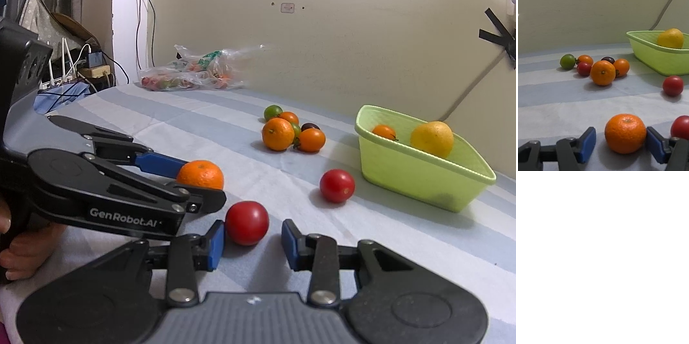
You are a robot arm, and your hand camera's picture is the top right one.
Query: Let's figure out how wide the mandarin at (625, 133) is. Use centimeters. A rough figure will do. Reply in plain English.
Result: About 4 cm across.
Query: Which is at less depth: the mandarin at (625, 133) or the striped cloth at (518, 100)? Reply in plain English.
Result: The mandarin is closest.
